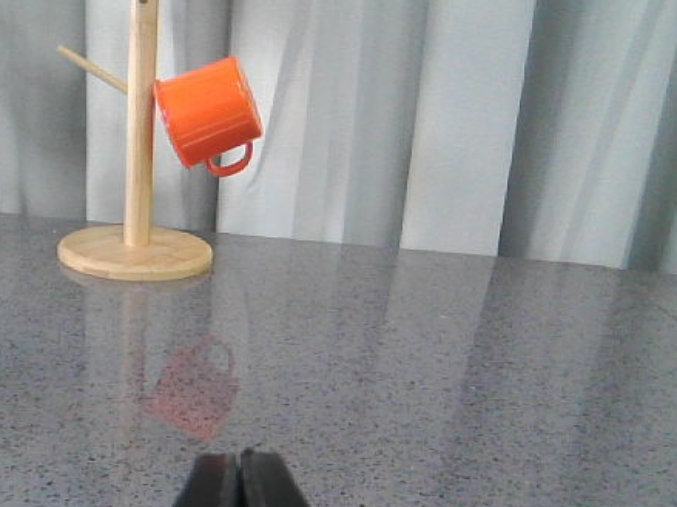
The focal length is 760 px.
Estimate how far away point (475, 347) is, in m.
0.526
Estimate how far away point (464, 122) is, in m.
0.704
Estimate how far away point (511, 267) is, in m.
0.723
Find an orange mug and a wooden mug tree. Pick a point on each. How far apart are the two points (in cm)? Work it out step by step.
Orange mug: pixel (207, 113), depth ≈ 57.9 cm
Wooden mug tree: pixel (136, 251), depth ≈ 63.5 cm
Difference across the image ≈ 11.7 cm
Depth difference = 63.5 - 57.9 = 5.6 cm
Straight-line distance = √(difference across the image² + depth difference²) = √(11.7² + 5.6²) = 13.0 cm
